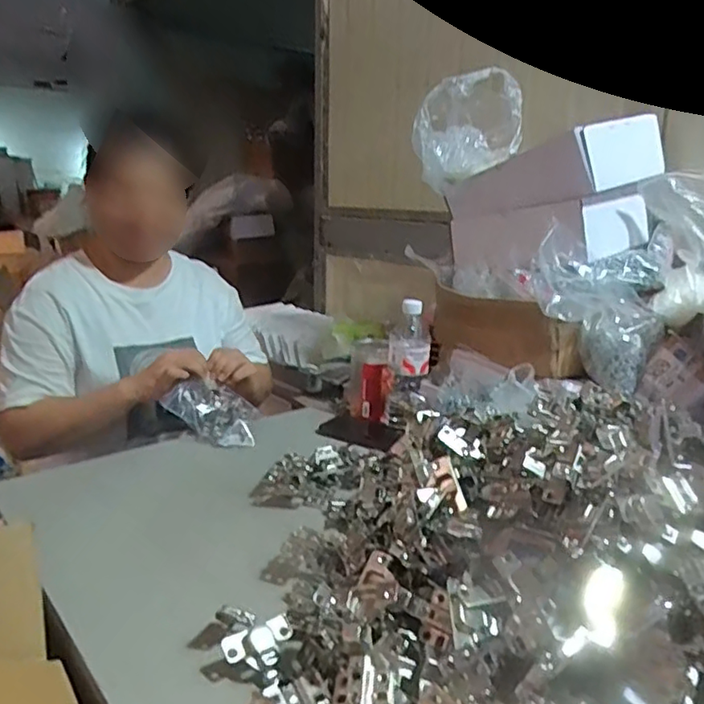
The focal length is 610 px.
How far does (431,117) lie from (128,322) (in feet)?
2.12

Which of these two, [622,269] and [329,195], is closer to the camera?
[622,269]

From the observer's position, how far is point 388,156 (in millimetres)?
1485

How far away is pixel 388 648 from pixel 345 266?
1.28 metres

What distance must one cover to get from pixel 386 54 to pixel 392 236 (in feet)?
1.38

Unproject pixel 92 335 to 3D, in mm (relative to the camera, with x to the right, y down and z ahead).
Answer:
(-438, -28, 1021)

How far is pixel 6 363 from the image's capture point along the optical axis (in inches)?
38.20

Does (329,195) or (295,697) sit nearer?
(295,697)

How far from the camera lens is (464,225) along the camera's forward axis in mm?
1057

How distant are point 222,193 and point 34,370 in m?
1.63

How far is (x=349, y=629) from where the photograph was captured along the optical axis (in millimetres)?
458

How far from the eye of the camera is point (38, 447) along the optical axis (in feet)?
3.16

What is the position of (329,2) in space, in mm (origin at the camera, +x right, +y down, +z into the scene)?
(-56, -860, 1489)

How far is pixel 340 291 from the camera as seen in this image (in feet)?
5.52

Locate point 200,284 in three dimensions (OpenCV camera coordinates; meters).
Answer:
(-0.288, -0.129, 1.153)

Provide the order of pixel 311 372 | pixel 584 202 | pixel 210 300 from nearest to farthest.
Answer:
pixel 584 202 → pixel 210 300 → pixel 311 372

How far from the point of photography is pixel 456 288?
41.29 inches

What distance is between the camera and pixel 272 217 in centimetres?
259.1

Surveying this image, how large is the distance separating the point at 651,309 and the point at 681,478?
42.1cm

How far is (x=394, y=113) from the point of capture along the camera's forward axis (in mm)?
1434

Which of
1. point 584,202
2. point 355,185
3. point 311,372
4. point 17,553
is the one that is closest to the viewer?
point 17,553

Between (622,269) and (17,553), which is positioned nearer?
(17,553)

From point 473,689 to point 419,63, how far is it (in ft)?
4.24
